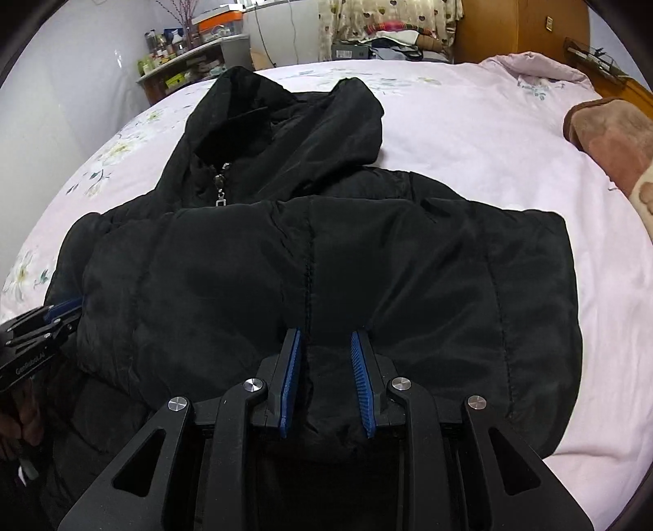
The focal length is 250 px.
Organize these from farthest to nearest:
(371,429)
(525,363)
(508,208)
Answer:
(508,208)
(525,363)
(371,429)

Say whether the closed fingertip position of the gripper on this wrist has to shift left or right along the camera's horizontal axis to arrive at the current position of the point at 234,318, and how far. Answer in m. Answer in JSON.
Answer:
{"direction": "left", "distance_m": 0.043}

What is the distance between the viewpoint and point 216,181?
19.6 centimetres

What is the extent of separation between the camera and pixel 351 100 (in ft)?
0.63

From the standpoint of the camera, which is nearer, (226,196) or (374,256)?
(374,256)

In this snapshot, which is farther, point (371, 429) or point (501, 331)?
point (501, 331)

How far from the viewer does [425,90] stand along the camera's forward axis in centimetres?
41.2

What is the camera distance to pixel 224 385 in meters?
0.10

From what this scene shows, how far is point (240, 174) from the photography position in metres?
0.20

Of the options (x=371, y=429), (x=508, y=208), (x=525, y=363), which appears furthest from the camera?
(x=508, y=208)

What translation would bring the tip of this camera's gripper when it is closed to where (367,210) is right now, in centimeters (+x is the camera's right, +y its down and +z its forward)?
(2.1, -7.1, 0.1)

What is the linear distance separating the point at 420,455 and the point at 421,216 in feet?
0.40

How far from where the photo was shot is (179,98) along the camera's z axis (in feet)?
2.01

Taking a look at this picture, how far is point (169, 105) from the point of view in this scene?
0.57 m

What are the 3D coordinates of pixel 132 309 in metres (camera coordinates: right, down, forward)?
(-0.114, 0.021, 0.116)

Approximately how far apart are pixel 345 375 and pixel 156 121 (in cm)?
77.0

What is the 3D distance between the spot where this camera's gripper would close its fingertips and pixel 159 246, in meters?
0.12

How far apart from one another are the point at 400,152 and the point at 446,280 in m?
0.20

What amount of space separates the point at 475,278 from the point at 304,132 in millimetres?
175

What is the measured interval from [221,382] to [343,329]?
5.9 centimetres

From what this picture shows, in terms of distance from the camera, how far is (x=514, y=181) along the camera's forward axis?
217 millimetres

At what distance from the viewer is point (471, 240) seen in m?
0.13

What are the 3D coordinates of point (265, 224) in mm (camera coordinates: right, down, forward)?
(-32, -27, 131)

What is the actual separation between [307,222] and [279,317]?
52 millimetres

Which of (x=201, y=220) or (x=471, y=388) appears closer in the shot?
(x=471, y=388)

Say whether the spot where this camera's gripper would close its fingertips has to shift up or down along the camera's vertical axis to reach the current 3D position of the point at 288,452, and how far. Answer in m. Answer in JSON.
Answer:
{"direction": "down", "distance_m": 0.034}

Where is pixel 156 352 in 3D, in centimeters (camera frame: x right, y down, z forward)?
(-8.7, 4.0, 10.3)
